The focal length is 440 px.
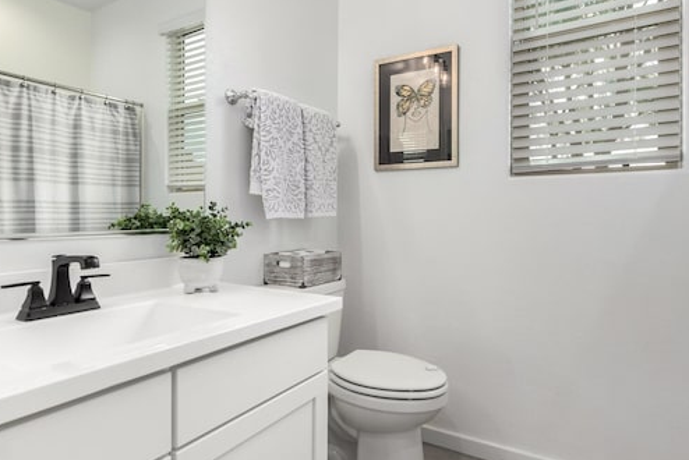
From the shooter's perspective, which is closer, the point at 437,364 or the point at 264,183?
the point at 264,183

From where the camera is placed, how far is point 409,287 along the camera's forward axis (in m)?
2.07

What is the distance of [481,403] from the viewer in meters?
1.91

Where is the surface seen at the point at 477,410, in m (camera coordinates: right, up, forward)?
(0.58, -0.78, 1.92)

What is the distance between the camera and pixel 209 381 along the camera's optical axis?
89 cm

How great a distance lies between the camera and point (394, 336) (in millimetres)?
2131

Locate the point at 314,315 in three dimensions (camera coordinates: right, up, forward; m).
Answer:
(-0.08, -0.22, 1.16)

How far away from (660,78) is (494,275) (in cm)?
94

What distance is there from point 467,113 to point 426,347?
1.07 meters

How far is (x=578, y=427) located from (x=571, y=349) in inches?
11.9

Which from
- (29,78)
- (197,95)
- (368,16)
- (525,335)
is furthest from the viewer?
(368,16)

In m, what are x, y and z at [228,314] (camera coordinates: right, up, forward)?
(-0.29, -0.21, 1.11)

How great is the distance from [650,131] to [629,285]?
0.56 m

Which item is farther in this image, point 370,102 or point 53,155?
point 370,102

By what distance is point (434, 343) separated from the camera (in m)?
2.02

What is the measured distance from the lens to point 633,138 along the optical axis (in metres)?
1.57

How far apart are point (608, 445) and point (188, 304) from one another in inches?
63.1

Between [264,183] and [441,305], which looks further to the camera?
[441,305]

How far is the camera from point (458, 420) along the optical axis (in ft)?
6.46

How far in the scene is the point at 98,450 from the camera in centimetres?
71

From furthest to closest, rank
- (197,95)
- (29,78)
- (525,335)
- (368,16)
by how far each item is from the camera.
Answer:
(368,16)
(525,335)
(197,95)
(29,78)

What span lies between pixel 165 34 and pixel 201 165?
43cm

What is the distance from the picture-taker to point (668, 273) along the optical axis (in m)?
1.54
